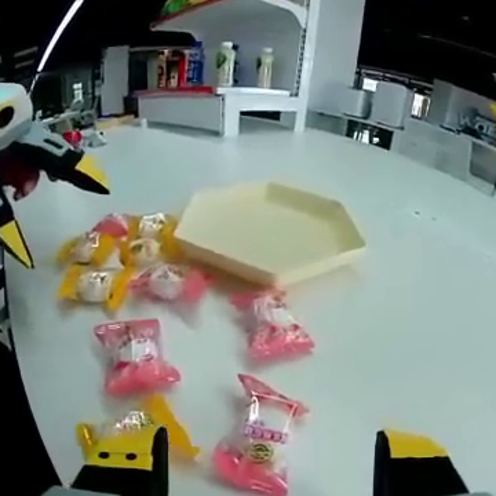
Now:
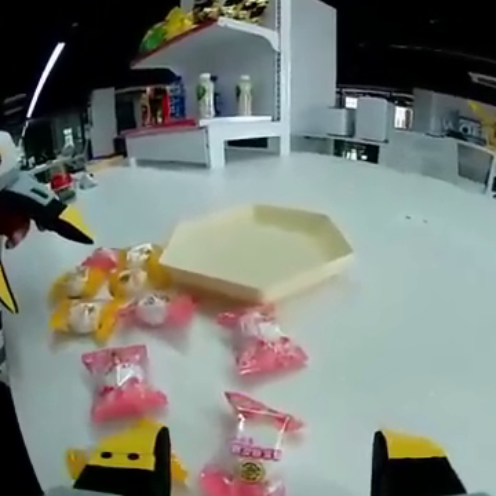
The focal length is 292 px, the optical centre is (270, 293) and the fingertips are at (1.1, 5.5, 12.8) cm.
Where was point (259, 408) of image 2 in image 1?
[270, 393]
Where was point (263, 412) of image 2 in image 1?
[274, 397]
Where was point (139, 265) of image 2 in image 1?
[152, 235]
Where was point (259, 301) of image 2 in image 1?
[272, 285]
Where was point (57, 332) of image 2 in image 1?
[66, 299]
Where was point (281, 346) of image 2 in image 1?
[292, 333]
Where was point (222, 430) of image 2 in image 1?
[234, 411]
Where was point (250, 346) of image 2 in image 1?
[262, 330]
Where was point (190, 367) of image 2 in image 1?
[203, 345]
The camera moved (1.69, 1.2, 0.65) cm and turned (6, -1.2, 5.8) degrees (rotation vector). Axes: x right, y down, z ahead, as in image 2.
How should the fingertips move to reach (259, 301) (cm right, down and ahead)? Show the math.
Same point in image 1: (272, 285)
Lens distortion: small
Without the rotation = (272, 285) rotated by (-6, 1.2, -5.8) degrees = (279, 315)
Disparity in x = 279 - 259 = 20 px
Pixels from centre = 279 - 270 = 9 px
Depth = (focal length * move right - pixels from centre * move ahead) / disparity = (292 * 1.69 - 9 * 0.65) / 20 = (493.48 - 5.85) / 20 = 487.63 / 20 = 24.4 cm
Right of the camera = (x - centre x) * depth / focal length = (259 - 270) * 24.4 / 292 = -0.9 cm
Down from the camera = (y - centre y) * depth / focal length = (301 - 293) * 24.4 / 292 = 0.7 cm
Offset = (right, down, depth) - fingertips = (-0.9, 0.7, 24.4) - (1.1, 5.5, 12.8) = (-2.0, -4.8, 11.6) cm
Between the fingers? no
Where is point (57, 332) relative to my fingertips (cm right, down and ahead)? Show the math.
Same point in image 1: (66, 299)
Lens distortion: too large to triangulate
Estimated depth ~ 22.5 cm
Right of the camera ~ -20.6 cm
Down from the camera ~ 3.8 cm
Offset = (right, down, depth) - fingertips = (-20.6, 3.8, 22.5) - (1.1, 5.5, 12.8) = (-21.7, -1.7, 9.7) cm
Between the fingers? no
